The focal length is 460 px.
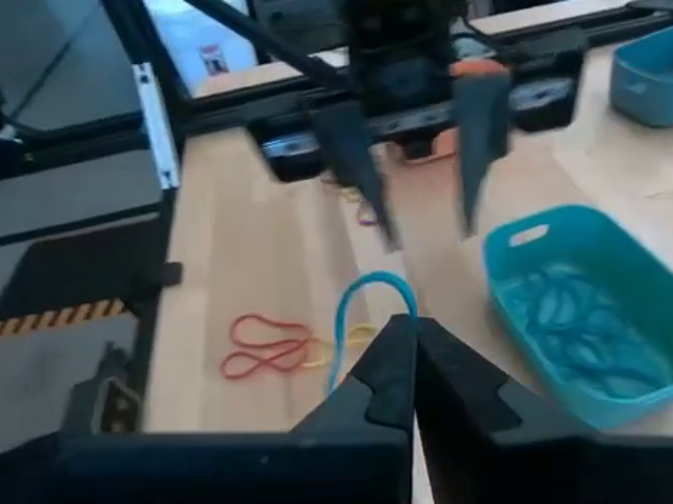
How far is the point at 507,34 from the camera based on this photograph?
67.0 cm

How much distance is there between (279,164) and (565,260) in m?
0.247

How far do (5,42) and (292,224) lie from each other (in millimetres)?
4233

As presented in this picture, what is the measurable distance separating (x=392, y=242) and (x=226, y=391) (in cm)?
20.6

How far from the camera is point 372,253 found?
17.06 inches

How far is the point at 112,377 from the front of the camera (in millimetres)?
331

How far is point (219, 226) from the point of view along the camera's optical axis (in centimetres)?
50.2

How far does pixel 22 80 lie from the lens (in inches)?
124.70

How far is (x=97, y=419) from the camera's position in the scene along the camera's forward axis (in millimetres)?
306

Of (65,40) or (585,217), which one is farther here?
(65,40)

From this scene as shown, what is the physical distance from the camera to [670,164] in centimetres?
44.3

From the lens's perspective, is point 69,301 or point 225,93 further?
point 69,301

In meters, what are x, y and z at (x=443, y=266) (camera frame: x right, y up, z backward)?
(0.095, -0.013, -0.406)

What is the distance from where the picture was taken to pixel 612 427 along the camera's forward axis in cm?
28.3

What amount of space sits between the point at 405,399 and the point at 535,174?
46.2 centimetres

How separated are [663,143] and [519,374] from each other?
0.333 metres

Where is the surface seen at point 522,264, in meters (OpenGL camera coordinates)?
(0.152, -0.011, -0.369)

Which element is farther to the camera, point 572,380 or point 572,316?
point 572,316

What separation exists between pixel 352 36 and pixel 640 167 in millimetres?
372

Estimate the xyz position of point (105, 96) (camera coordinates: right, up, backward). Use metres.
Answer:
(-1.393, 0.941, -2.907)

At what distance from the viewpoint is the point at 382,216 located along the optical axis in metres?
0.226

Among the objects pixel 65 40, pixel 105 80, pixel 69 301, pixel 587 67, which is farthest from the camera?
pixel 65 40

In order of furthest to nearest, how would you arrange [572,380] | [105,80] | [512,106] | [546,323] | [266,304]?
1. [105,80]
2. [266,304]
3. [546,323]
4. [572,380]
5. [512,106]
